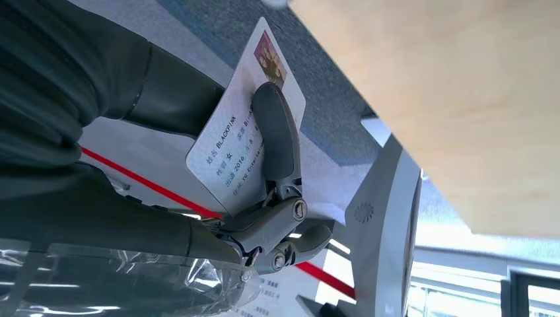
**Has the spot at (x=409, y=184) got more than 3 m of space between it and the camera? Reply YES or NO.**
NO.

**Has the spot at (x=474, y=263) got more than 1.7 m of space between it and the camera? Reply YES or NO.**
YES.

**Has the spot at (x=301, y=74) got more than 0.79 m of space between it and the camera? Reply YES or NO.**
YES.

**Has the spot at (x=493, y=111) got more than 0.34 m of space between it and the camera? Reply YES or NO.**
NO.

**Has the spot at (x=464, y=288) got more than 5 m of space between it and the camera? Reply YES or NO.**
NO.

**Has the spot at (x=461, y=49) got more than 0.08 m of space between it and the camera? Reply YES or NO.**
YES.

